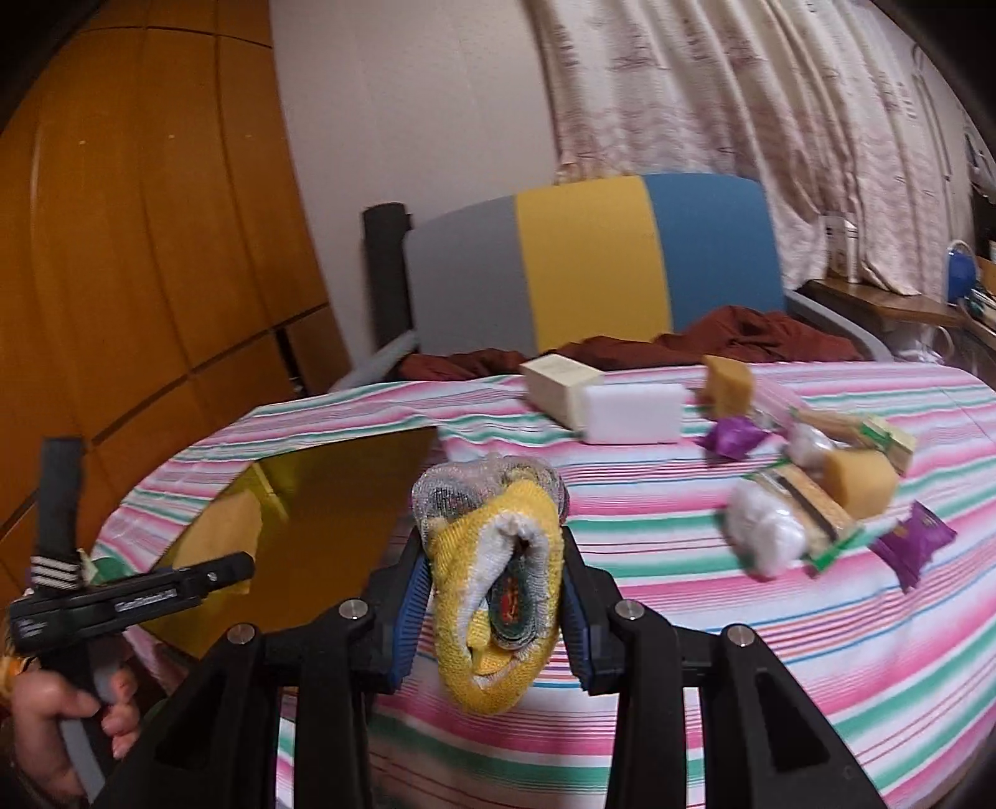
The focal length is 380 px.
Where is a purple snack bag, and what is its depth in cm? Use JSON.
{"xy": [734, 436], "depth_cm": 28.5}
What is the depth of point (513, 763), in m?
0.135
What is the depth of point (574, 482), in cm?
32.7
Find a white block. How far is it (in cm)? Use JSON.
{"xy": [554, 380], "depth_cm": 39.7}
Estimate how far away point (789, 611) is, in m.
0.160
